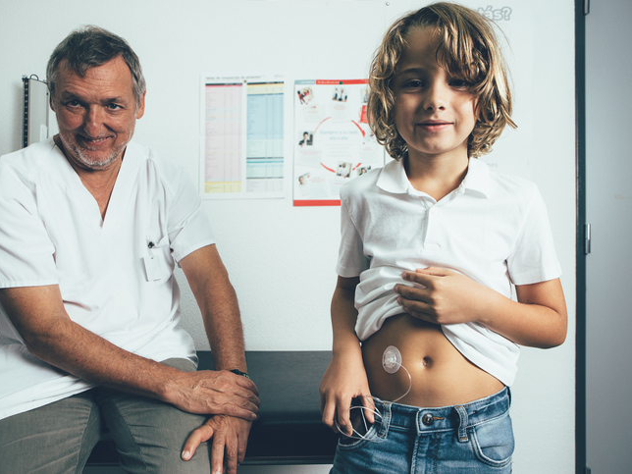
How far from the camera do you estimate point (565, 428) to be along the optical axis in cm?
161

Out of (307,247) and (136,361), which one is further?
(307,247)

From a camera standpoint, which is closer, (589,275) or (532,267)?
(532,267)

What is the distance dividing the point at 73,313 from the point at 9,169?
0.37m

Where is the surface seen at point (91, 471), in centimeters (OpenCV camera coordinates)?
(-85, 89, 154)

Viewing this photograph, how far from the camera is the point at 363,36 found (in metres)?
1.59

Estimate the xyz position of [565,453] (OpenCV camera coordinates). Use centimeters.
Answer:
(96, 83, 161)

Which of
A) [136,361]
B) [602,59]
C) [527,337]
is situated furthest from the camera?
[602,59]

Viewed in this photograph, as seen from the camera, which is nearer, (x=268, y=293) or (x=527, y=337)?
(x=527, y=337)

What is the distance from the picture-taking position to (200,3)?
1.58 m

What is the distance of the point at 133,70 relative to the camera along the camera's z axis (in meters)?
1.10

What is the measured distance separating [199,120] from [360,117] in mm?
629

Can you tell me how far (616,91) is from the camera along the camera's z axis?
1.55 meters

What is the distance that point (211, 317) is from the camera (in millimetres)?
1120

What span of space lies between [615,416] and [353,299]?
133 centimetres

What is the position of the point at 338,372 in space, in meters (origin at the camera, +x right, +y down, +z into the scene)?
(0.04, 0.25, 0.76)

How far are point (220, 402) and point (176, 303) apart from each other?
1.15 feet

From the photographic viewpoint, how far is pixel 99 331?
3.26 ft

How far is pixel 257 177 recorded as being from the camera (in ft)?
5.27

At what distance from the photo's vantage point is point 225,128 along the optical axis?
1601 millimetres

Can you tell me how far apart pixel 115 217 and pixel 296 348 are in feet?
2.97

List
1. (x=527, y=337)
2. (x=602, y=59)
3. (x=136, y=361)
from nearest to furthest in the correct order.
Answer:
(x=527, y=337), (x=136, y=361), (x=602, y=59)

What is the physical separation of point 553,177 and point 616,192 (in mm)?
221
